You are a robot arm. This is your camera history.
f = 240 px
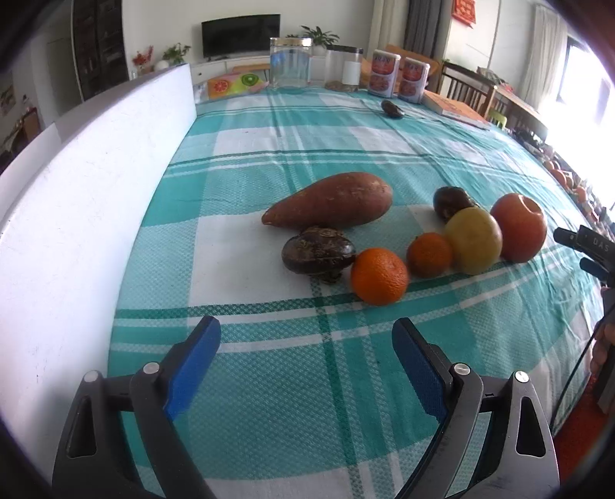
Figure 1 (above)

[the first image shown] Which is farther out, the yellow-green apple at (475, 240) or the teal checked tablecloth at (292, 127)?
The teal checked tablecloth
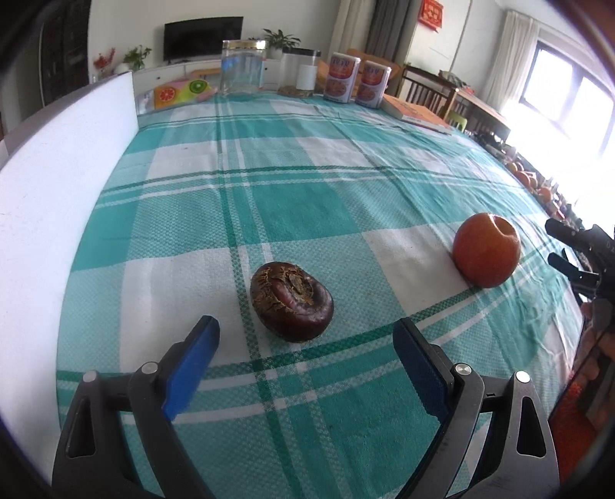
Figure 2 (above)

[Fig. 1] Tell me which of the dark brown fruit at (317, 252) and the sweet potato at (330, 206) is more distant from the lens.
The sweet potato
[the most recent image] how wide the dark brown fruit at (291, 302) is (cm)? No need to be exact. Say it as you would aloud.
Four centimetres
